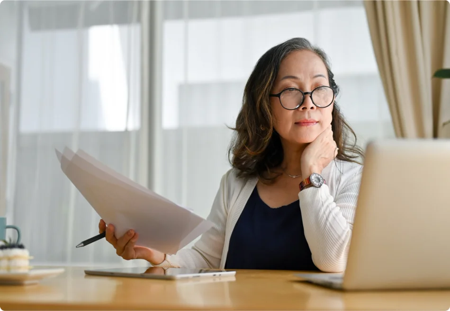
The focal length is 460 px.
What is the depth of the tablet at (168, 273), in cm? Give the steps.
Edge pixels: (84, 271), (233, 276)
Physical size ≈ 30.7 cm
Apparent size = √((233 - 84)² + (276 - 271)²) = 149 px
Depth = focal length × physical size / apparent size = 460 × 30.7 / 149 = 94.8 cm
